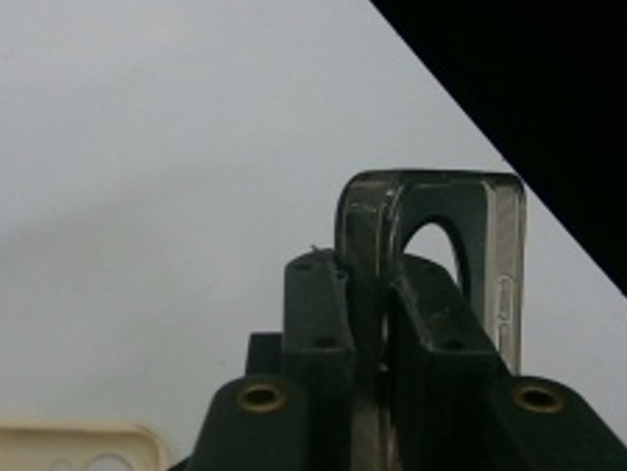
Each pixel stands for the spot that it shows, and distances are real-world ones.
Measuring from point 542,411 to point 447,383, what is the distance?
13 mm

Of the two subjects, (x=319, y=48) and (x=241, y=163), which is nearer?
(x=241, y=163)

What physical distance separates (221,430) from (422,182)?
0.066 m

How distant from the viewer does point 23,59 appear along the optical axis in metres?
0.286

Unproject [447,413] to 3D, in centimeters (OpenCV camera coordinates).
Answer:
(1.7, 2.3, 7.7)

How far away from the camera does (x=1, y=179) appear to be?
0.821 ft

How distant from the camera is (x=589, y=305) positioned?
383 mm

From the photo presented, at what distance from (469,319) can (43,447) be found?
0.176 metres

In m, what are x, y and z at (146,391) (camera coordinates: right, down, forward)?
(-0.065, 0.061, 0.233)

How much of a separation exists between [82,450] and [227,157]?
16.0cm

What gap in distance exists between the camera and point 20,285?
23.2 centimetres

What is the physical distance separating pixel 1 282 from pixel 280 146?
0.529ft

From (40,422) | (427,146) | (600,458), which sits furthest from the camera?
(427,146)

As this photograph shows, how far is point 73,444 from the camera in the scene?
209 mm

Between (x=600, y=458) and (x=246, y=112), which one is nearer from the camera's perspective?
(x=600, y=458)

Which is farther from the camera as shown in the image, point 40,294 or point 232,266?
point 232,266

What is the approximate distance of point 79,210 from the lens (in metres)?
0.260

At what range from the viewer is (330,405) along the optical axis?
7.9cm

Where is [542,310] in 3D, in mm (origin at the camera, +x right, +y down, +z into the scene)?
(137, 45, 361)

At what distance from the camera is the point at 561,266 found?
393mm

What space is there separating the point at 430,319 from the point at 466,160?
0.338m

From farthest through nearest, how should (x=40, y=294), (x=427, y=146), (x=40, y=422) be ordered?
(x=427, y=146) > (x=40, y=294) > (x=40, y=422)

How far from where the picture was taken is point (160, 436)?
0.225 metres
